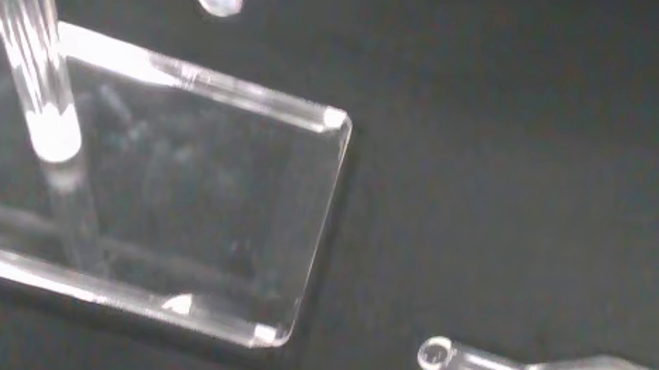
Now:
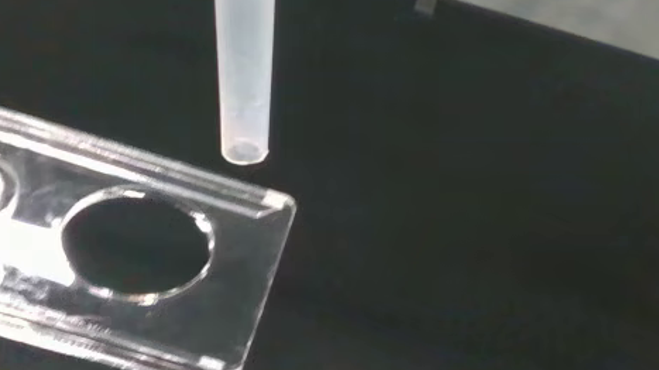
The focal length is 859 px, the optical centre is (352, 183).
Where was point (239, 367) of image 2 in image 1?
out of view
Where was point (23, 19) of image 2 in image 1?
out of view
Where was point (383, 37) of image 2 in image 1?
out of view
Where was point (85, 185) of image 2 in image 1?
out of view
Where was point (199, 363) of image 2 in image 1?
out of view
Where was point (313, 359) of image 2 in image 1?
[454, 14]
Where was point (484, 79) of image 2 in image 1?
out of view
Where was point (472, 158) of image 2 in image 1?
out of view
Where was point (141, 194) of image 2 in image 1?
out of view
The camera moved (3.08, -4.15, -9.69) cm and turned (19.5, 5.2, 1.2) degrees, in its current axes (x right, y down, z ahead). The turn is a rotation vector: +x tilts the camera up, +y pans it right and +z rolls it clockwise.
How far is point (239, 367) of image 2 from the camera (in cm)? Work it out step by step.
In image 1: out of view, so can't triangulate
Depth ≈ 24.1 cm
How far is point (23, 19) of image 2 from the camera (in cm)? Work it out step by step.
In image 1: out of view, so can't triangulate
Depth ≈ 63.8 cm
